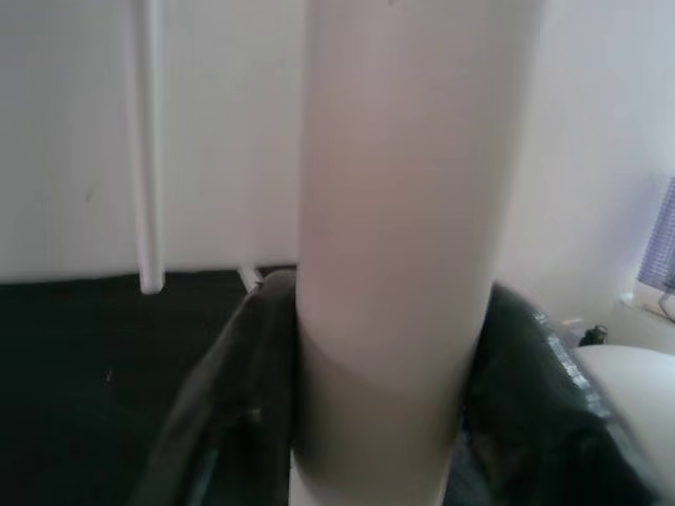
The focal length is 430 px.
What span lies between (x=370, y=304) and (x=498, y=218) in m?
0.02

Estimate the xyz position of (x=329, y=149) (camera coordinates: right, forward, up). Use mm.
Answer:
(-1, 63, 15)

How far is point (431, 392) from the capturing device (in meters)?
0.07

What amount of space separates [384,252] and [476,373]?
0.03 meters

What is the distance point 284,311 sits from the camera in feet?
0.23

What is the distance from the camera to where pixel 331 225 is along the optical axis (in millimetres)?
63

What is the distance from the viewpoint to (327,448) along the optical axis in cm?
7.2

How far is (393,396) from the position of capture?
6.7 cm

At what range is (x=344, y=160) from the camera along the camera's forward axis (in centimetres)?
6.2

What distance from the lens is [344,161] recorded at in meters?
0.06

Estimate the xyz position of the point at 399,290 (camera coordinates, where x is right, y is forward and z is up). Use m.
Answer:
(0.009, 0.062, -0.006)

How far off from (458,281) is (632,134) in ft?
3.00

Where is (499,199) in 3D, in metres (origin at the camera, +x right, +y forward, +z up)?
(0.023, 0.062, 0.007)

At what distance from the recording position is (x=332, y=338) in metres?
0.07

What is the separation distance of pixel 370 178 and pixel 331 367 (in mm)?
30

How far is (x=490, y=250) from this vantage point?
6.4 centimetres

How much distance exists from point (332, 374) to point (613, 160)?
892 mm
